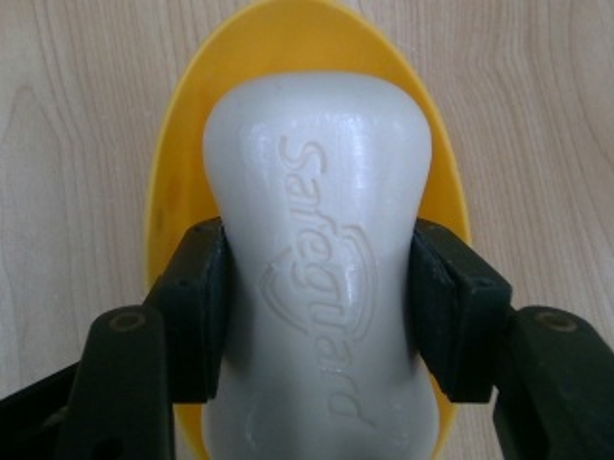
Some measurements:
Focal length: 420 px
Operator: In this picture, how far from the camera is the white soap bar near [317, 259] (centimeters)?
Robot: 7
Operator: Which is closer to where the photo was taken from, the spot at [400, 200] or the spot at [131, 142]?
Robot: spot at [400, 200]
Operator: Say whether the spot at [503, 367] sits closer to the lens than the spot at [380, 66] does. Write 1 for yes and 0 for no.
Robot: 1
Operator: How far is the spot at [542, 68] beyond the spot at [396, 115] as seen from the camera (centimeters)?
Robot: 9
